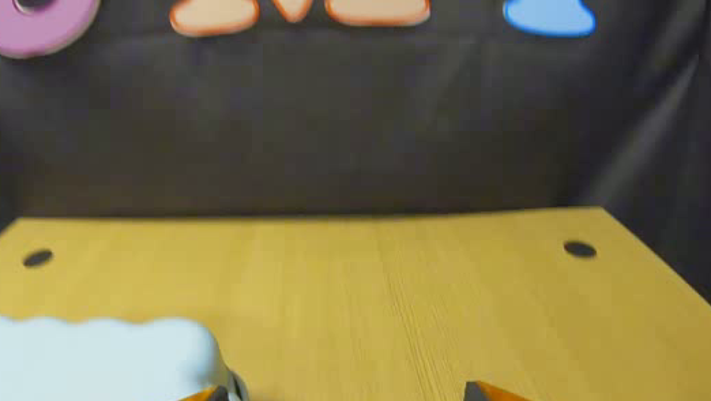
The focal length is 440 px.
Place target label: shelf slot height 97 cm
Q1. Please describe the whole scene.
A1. A yellowish wooden table with a dark round spot near each far corner stands before a black, cloth-like backdrop with colourful shapes along the top. A pale blue-white object with a bumpy edge sits at the lower left. Orange and dark tips, probably the gripper's fingers, poke in at the bottom edge.

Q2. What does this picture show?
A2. It shows a mostly bare wooden table in front of a dark backdrop, with a pale, wavy-edged object partly in view.

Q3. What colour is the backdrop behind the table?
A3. The backdrop is black or very dark grey.

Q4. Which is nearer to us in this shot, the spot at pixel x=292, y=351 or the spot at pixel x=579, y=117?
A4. The spot at pixel x=292, y=351.

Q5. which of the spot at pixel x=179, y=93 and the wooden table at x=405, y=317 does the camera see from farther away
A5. The spot at pixel x=179, y=93.

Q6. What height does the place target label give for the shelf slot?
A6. The label gives a height of 97 cm.

